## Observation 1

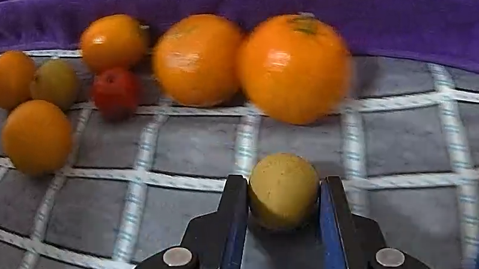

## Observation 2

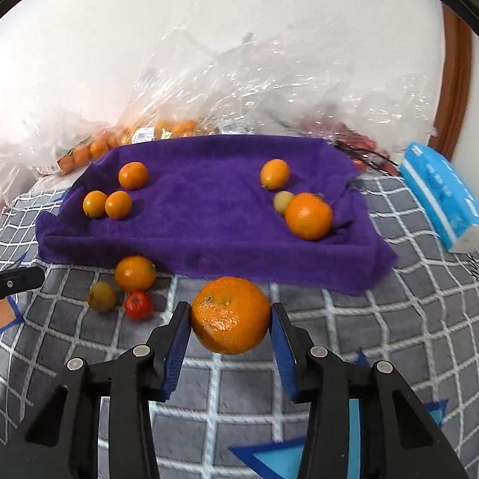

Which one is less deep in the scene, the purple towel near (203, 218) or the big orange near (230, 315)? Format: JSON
{"estimate": "big orange"}

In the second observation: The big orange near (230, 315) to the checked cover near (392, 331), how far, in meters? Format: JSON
{"estimate_m": 0.134}

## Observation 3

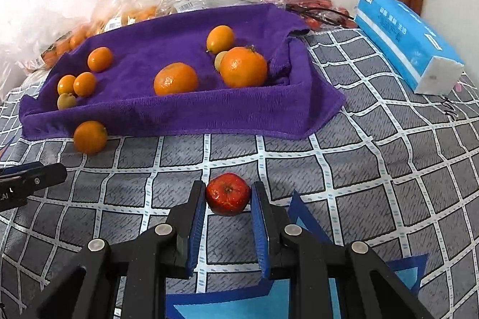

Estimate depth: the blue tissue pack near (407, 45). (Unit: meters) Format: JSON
{"estimate_m": 0.168}

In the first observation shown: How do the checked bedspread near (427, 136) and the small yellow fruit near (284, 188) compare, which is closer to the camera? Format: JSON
{"estimate": "small yellow fruit"}

